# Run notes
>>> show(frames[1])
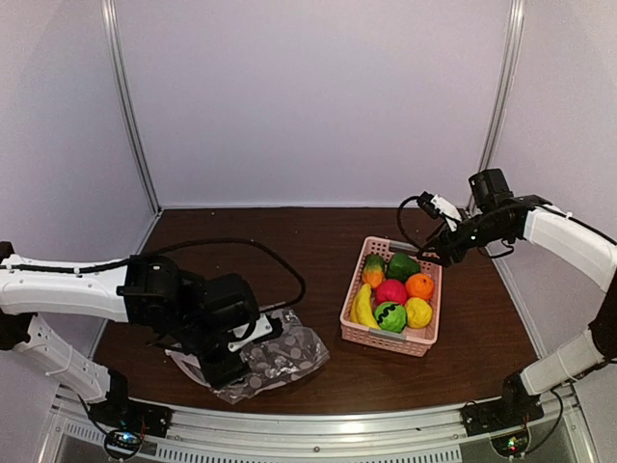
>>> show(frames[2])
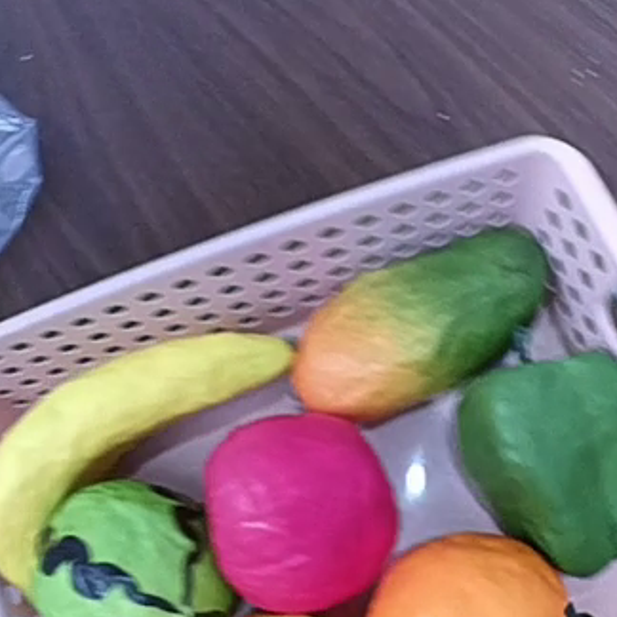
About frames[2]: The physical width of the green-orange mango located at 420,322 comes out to 0.055 m.
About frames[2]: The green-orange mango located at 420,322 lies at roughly 0.245 m from the camera.
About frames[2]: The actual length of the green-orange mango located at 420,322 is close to 0.116 m.
